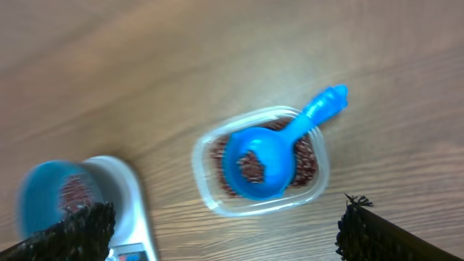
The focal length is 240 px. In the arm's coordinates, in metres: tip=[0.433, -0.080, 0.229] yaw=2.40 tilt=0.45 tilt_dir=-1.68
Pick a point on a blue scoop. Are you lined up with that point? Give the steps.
Blue scoop: at (271, 143)
Spot straight below the gripper: (276, 147)
Offset right in the image ≈ -0.008 m
Offset up in the image ≈ 0.002 m
Image right, in the arm's axes = (cos(yaw), sin(yaw)) = (cos(2.40), sin(2.40)) = (-0.737, 0.675)
Image up, in the arm's axes = (-sin(yaw), cos(yaw)) = (-0.675, -0.737)
Move = offset right * image right + offset up * image up = -0.008 * (-0.737, 0.675) + 0.002 * (-0.675, -0.737) = (0.005, -0.007) m
New position = tip + move = (0.433, -0.080) + (0.005, -0.007) = (0.438, -0.087) m
Distance to move = sqrt(0.005^2 + (-0.007)^2) = 0.009 m
Lined up (within 0.02 m)? 0.009 < 0.02, so yes
